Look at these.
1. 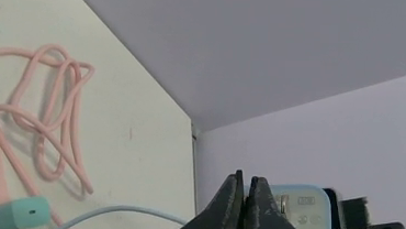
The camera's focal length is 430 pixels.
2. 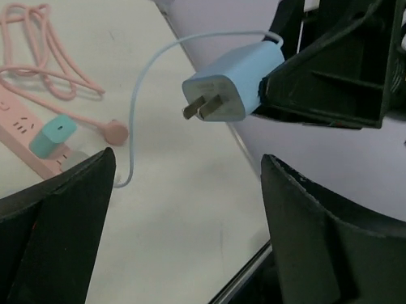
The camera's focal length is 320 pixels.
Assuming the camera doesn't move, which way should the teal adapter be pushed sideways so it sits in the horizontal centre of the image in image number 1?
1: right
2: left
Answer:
1
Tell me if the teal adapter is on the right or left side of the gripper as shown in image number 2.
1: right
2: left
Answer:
2
